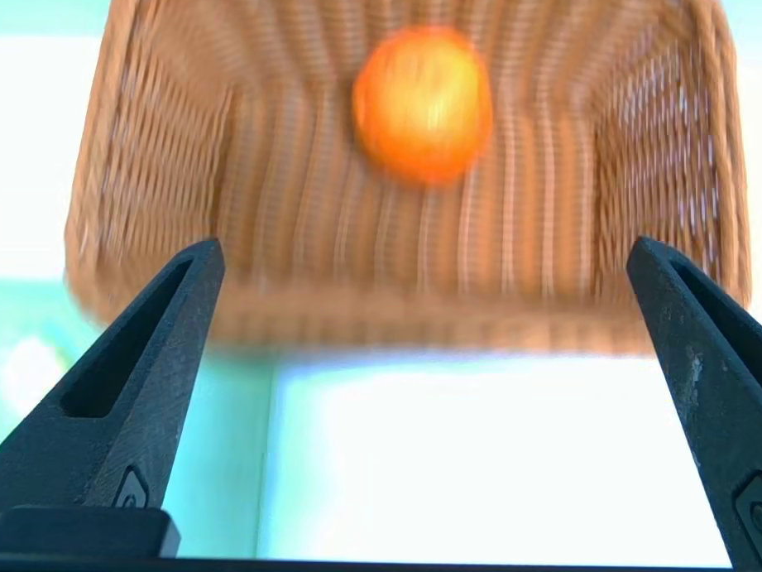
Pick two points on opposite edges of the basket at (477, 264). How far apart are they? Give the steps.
True size: about 30.0 cm
Edge pixels: (77, 165), (743, 165)
Size in pixels = 743 - 77 = 666 px
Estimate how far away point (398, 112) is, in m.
0.269
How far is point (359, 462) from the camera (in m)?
0.294
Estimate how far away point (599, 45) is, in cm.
28.8
